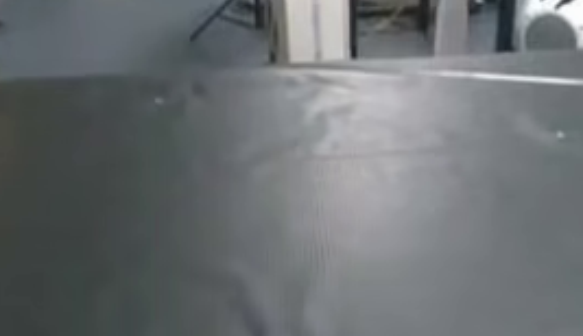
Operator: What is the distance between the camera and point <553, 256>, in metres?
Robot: 0.362 metres from the camera.
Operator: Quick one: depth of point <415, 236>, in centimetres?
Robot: About 37.9 centimetres.
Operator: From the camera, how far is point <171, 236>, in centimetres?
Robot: Around 38.5 centimetres.
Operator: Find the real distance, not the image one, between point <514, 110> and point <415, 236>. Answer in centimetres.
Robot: Best guess: 17.9 centimetres.
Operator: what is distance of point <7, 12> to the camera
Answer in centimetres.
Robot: Around 412.8 centimetres.
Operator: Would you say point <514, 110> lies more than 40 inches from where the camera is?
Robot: No.
